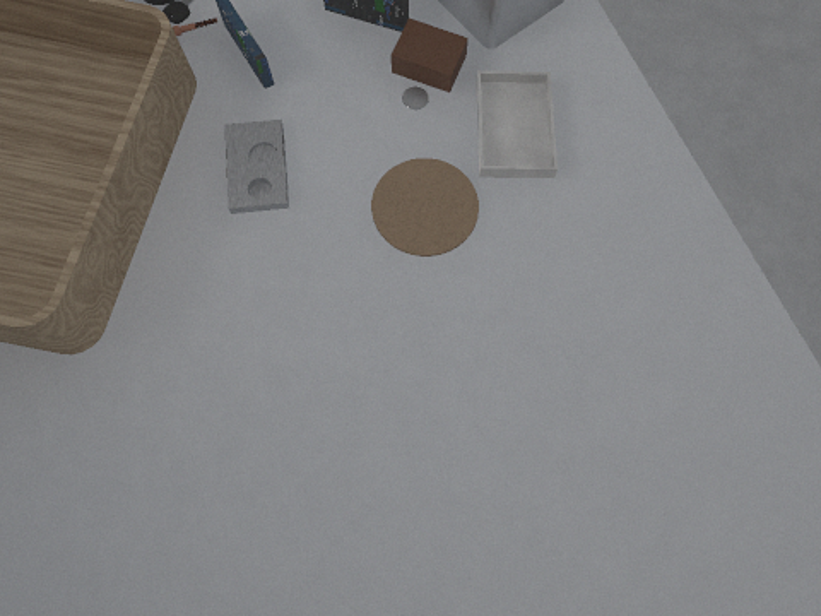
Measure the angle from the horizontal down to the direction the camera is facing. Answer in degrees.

71

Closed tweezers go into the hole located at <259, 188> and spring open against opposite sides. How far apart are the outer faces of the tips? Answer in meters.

0.021

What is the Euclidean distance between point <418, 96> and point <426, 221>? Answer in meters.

0.131

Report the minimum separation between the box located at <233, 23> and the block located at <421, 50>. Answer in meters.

0.111

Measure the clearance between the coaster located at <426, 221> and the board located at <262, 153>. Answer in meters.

0.072

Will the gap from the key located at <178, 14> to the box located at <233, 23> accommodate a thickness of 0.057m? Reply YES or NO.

NO

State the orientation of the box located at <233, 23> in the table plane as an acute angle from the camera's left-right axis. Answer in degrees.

59

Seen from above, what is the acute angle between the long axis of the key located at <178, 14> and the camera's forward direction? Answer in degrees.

37

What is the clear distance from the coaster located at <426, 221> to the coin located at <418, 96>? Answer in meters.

0.054

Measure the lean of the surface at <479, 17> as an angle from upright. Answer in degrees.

0

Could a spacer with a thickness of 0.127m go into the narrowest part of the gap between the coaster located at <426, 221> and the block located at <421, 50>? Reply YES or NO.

NO

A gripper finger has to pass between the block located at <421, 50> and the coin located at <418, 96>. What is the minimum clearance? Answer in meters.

0.006

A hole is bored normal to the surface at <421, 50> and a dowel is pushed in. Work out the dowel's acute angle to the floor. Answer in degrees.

90

